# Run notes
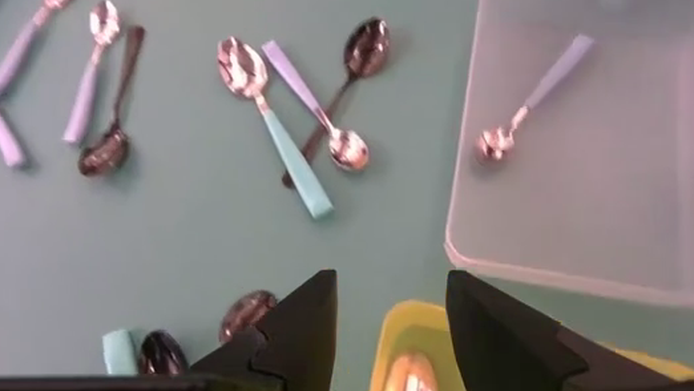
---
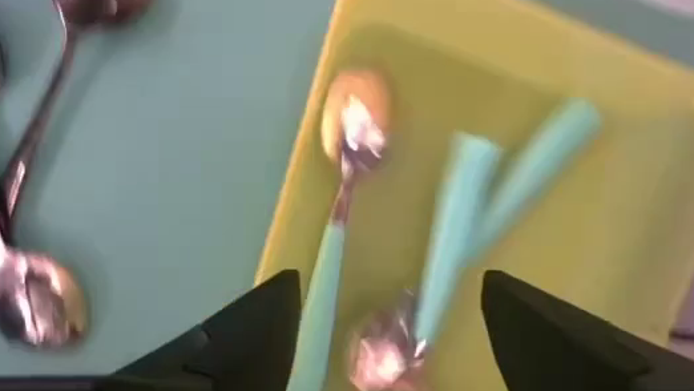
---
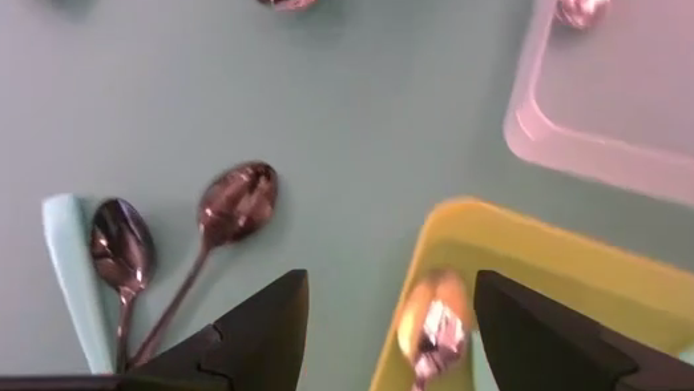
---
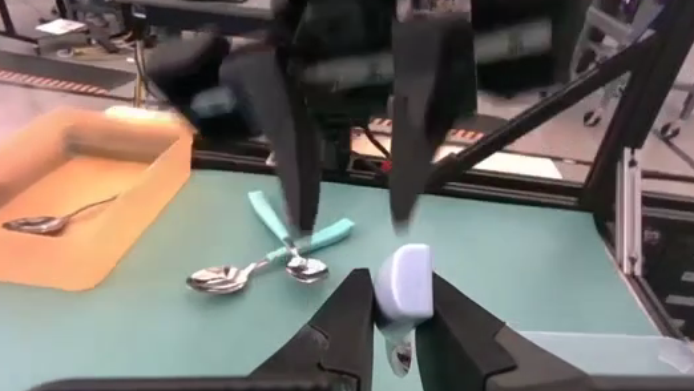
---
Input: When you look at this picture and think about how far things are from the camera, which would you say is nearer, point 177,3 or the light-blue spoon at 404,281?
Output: light-blue spoon at 404,281
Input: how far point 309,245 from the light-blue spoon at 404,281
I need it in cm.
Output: 38.2
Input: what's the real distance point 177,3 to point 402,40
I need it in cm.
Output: 86.6
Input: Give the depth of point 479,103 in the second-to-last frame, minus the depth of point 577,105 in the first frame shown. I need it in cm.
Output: -10.4
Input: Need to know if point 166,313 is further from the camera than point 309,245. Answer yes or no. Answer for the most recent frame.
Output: No.
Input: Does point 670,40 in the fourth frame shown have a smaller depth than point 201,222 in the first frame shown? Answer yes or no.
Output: No.
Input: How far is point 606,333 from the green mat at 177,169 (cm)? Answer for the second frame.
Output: 19.8
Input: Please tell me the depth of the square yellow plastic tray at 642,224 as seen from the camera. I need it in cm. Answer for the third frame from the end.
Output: 21.6
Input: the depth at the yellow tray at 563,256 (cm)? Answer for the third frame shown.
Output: 23.6
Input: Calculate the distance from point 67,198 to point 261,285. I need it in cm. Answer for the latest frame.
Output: 27.8
